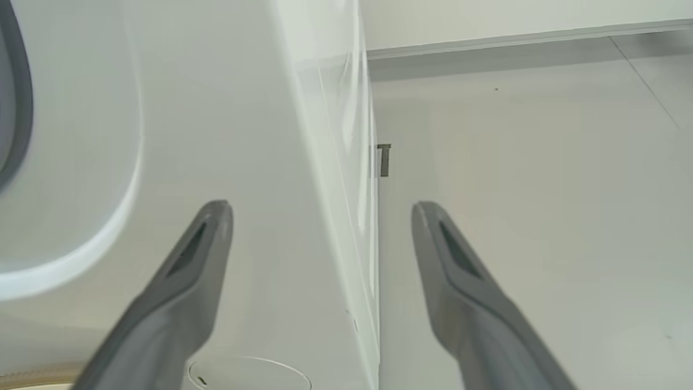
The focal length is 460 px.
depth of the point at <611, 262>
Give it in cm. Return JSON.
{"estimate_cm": 51.8}

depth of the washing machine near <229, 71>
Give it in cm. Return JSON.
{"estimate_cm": 17.8}

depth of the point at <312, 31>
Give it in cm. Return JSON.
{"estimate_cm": 20.2}

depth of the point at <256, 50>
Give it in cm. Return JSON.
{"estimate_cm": 17.1}

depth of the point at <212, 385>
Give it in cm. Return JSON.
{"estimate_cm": 38.4}

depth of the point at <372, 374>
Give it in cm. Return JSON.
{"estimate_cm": 37.5}

